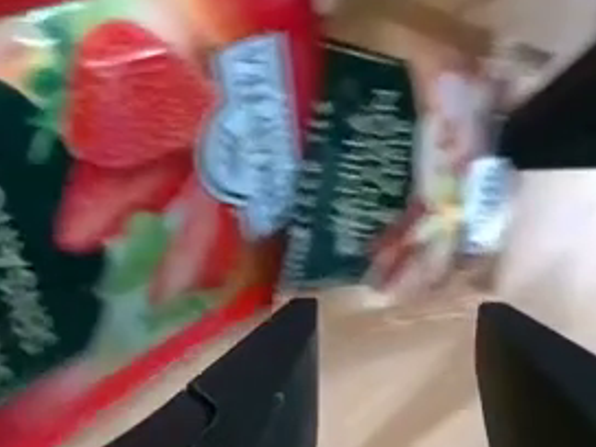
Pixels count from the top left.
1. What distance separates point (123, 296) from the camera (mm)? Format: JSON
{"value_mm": 110}
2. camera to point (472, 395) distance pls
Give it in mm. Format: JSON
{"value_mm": 200}
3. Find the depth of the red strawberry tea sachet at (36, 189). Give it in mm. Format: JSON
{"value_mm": 96}
